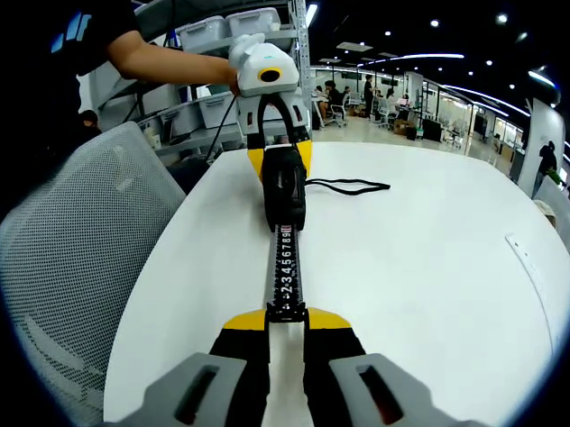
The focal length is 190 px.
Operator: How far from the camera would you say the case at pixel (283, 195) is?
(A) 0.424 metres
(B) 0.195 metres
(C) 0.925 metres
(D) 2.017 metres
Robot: (B) 0.195 metres
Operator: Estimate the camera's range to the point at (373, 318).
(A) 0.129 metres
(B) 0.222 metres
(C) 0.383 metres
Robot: (A) 0.129 metres
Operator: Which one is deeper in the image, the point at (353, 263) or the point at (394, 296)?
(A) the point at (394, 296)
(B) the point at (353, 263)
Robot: (B) the point at (353, 263)
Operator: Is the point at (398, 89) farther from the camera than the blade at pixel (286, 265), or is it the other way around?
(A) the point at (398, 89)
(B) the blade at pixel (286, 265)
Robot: (A) the point at (398, 89)
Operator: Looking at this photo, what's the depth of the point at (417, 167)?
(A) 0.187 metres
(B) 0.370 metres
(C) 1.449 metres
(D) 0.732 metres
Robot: (B) 0.370 metres
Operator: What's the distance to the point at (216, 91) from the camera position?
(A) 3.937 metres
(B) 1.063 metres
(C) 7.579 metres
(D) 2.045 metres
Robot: (B) 1.063 metres
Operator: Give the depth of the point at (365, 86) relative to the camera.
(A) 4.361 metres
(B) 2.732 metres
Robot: (A) 4.361 metres
